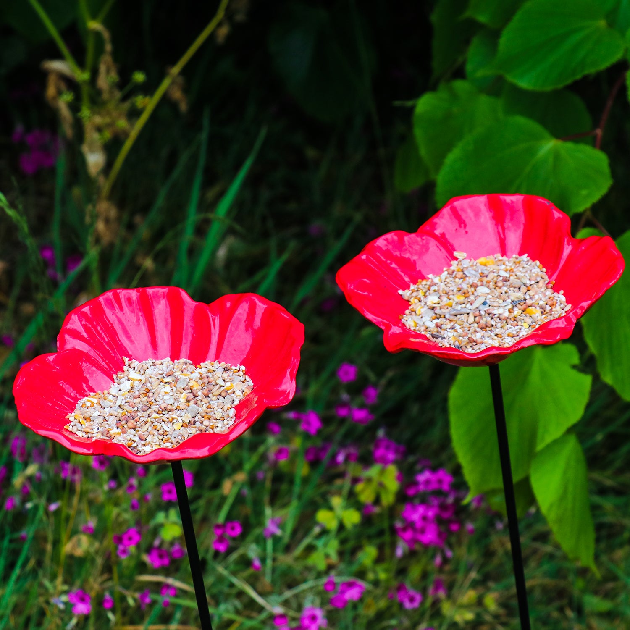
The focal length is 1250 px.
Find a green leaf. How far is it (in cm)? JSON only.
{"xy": [525, 166], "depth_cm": 83.6}
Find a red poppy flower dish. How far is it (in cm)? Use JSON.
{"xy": [159, 339], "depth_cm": 74.3}
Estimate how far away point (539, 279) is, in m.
0.73
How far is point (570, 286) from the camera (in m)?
0.72
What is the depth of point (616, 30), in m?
0.85
